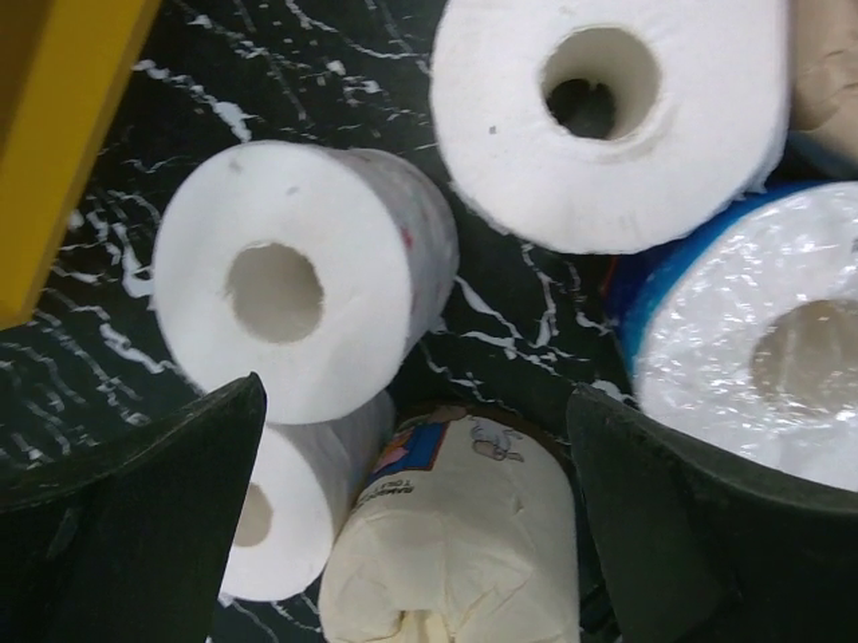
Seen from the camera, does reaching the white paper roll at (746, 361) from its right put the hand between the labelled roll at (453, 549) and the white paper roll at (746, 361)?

No.

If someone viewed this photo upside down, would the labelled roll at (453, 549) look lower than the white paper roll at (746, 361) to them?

No.

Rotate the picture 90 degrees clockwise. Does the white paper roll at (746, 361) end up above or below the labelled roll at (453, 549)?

Below.

